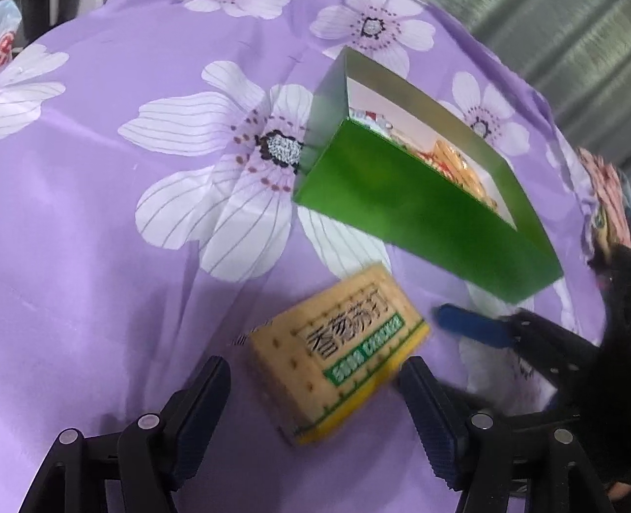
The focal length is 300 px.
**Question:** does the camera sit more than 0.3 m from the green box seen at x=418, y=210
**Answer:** Nope.

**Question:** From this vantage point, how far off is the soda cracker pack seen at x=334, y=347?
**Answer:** 0.130 m.

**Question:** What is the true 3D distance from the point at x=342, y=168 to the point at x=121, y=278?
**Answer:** 0.132 m.

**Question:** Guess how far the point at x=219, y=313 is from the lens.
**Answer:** 0.130 m.

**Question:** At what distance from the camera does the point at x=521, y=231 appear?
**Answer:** 0.301 m.

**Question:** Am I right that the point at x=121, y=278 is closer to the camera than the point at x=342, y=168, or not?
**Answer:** Yep.

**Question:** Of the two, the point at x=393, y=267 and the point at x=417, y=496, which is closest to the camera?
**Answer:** The point at x=417, y=496.

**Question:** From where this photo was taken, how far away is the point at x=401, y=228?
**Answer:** 0.209 m.

